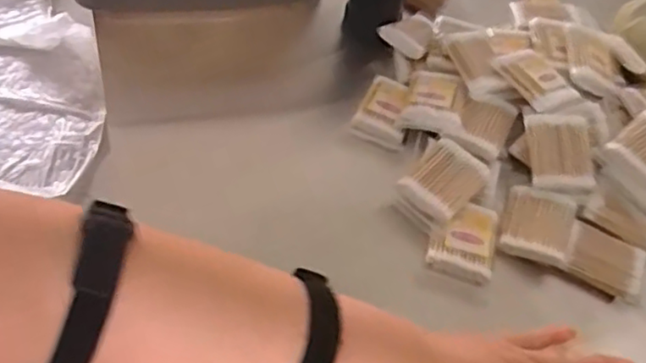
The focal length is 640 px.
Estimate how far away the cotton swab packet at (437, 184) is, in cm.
62.6
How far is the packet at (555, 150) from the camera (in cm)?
62.9
